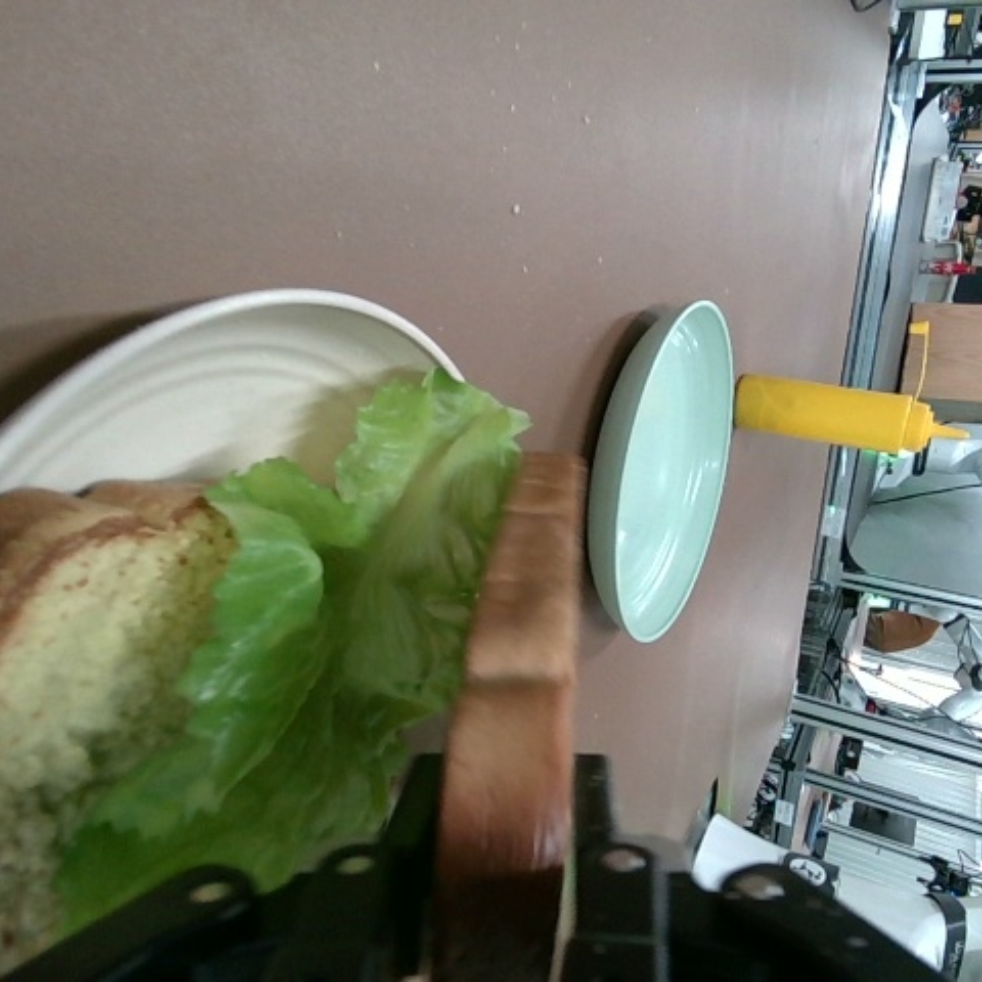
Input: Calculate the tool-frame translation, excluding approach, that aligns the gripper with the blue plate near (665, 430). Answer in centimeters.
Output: right 7.4, up 7.6
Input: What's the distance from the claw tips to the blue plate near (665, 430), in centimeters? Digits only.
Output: 35.0
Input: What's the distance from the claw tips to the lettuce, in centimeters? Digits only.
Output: 6.9
